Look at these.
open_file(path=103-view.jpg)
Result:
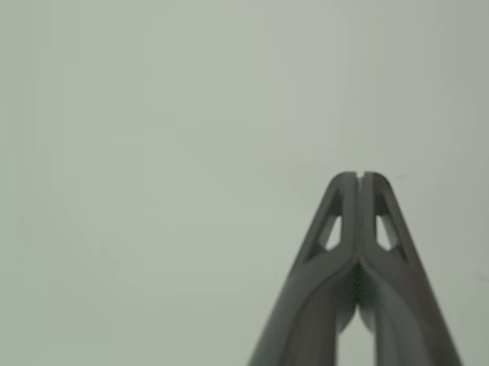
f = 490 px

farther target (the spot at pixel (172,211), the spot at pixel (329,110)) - The spot at pixel (172,211)
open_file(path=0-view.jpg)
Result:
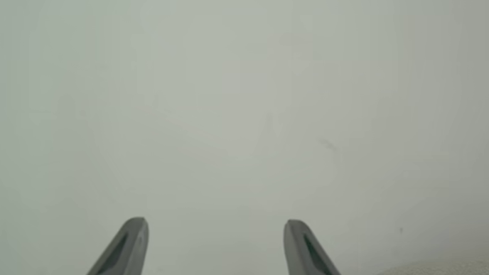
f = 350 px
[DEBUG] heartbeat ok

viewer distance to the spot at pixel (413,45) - 23.2 in
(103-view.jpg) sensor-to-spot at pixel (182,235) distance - 32.4 in
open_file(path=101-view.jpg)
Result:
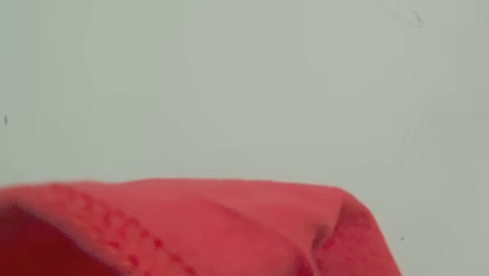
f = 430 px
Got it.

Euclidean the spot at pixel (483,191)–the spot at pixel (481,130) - 3.4 in
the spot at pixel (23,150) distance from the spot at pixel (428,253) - 20.4 in
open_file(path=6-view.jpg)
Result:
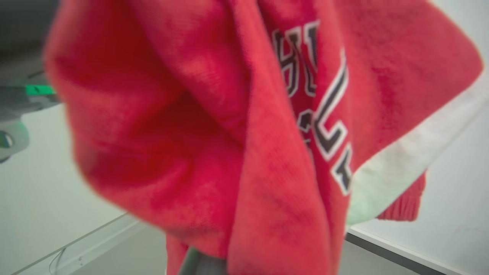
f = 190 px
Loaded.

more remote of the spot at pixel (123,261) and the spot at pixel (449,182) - The spot at pixel (123,261)
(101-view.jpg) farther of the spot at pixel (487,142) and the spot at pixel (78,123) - The spot at pixel (487,142)
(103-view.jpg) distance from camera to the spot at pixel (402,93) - 24.6 in
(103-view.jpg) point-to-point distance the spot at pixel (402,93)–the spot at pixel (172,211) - 15.6 in
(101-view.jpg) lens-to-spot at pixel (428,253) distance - 22.3 in
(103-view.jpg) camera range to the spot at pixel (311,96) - 25.6 in
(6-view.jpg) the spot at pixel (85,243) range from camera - 23.5 in
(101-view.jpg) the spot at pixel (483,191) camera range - 22.1 in
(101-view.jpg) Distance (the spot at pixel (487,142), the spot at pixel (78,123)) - 19.5 in
